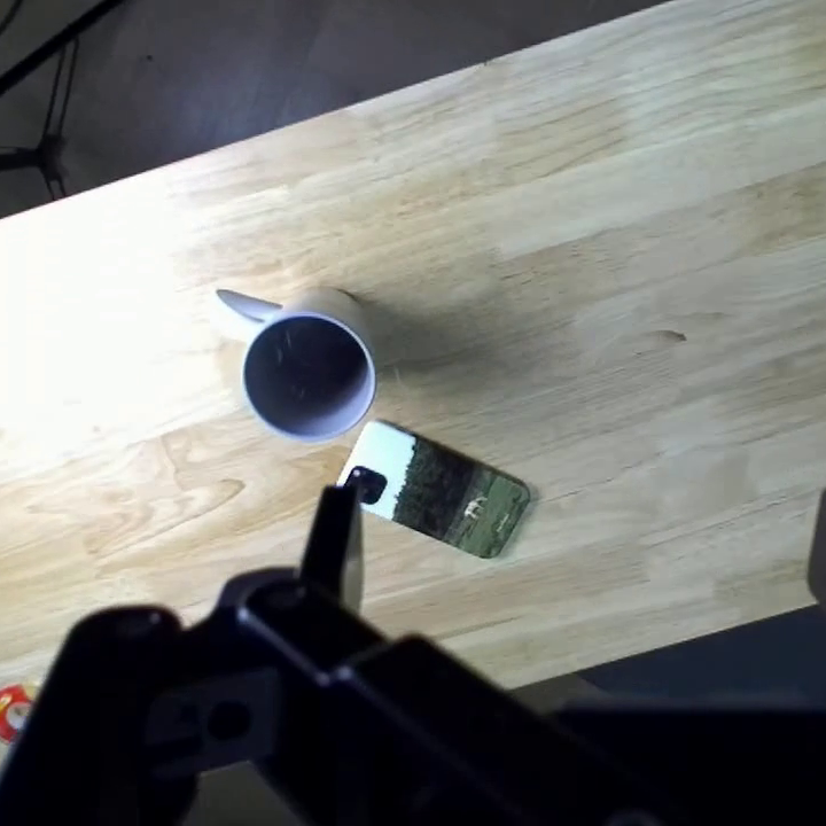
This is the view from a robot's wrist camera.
Question: camera frame is x right, y up, z backward. where is the mug, in cm?
Answer: -9.5, 3.1, -64.0

Question: Write the position of the phone relative to the camera as x, y, z, in cm, using the axes x right, y up, z backward.
Answer: 0.4, -5.9, -68.6

